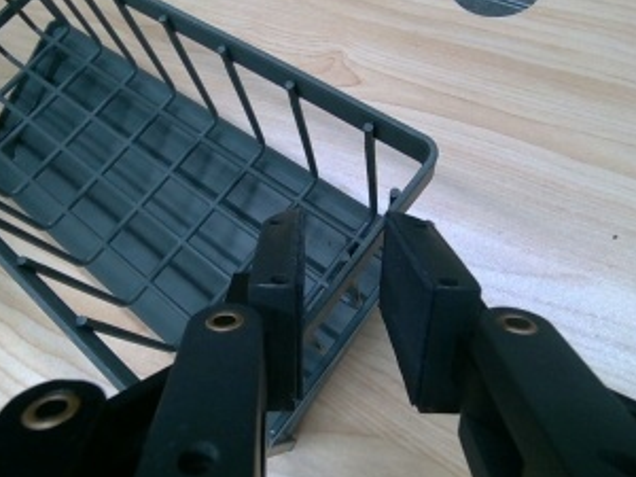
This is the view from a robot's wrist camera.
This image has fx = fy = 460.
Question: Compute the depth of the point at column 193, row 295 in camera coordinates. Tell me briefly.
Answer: Close to 20.6cm.

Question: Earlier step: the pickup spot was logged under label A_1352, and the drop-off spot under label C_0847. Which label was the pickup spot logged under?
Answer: The pickup spot was logged under label A_1352.

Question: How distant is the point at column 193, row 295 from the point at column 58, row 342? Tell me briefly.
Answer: That's roughly 7.5cm.

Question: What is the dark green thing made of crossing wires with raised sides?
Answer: A wire basket

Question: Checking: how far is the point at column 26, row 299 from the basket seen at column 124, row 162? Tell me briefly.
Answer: Around 8.6cm, point to point.

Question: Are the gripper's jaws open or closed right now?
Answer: The gripper is open, with a gap between its two jaws.

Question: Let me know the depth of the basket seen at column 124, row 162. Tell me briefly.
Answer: The basket seen at column 124, row 162 sits about 23.5cm away.

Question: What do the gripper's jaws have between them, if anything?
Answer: The rim of the dark green basket

